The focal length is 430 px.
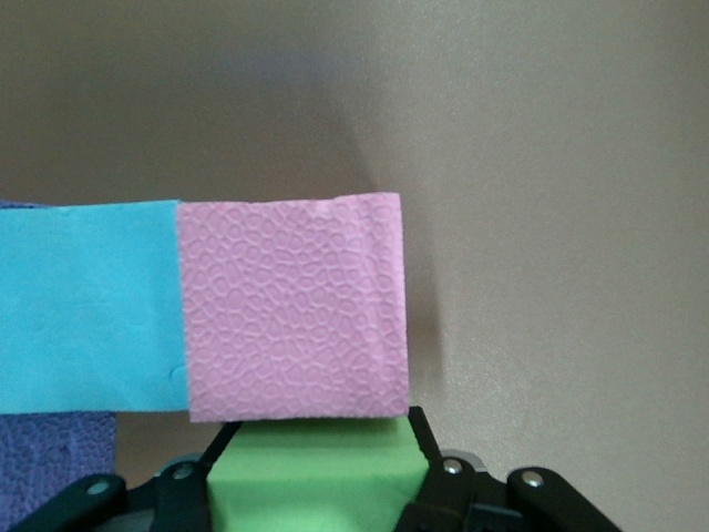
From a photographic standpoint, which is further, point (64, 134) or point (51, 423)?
point (64, 134)

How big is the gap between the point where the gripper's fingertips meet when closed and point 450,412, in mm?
51

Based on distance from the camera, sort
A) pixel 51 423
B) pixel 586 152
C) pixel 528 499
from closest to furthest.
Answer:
pixel 528 499
pixel 51 423
pixel 586 152

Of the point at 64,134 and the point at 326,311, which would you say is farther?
the point at 64,134

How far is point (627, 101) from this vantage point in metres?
0.170

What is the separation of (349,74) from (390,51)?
1.9cm

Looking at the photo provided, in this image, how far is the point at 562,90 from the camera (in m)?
0.171

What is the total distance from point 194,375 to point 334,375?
0.123ft

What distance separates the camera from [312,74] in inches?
6.85

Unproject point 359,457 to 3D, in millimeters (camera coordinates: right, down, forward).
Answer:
(1, 50, 113)

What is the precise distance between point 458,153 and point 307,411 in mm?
117

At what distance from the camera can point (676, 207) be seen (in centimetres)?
17.1

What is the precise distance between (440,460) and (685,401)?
0.127 m

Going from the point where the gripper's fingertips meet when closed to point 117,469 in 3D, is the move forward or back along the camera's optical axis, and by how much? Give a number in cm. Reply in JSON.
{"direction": "forward", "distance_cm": 1.9}

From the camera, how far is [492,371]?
177 millimetres

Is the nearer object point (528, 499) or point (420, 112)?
point (528, 499)

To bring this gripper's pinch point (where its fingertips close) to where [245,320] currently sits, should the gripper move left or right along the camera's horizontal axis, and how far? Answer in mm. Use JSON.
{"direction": "left", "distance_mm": 19}

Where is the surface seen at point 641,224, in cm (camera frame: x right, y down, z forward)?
(11.5, -1.8, 17.2)

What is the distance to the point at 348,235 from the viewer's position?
11.1cm

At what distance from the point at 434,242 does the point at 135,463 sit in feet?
0.519

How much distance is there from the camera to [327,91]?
17.4 cm

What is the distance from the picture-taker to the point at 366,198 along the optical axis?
0.363ft

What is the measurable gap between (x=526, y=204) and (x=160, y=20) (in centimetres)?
16.8

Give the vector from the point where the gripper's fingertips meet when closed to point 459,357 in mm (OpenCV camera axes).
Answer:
(53, -23, 13)

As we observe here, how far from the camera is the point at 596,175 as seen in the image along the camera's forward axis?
0.172m

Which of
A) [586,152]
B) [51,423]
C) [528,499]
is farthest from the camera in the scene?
[586,152]

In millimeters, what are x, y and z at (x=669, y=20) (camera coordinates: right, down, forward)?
(124, -98, 169)
